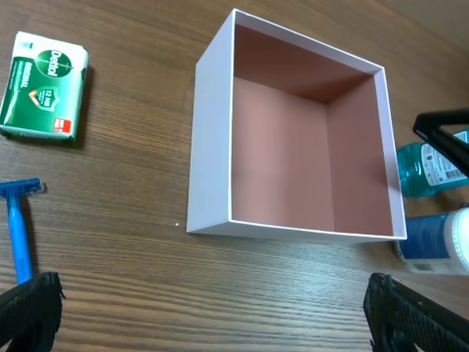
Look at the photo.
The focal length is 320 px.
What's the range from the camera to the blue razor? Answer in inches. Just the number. 9.6
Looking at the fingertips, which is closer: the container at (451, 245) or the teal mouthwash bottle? container
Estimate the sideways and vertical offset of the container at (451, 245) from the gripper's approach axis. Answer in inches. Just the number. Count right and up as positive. [10.5, -6.0]
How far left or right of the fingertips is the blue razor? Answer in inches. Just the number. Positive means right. -6.1
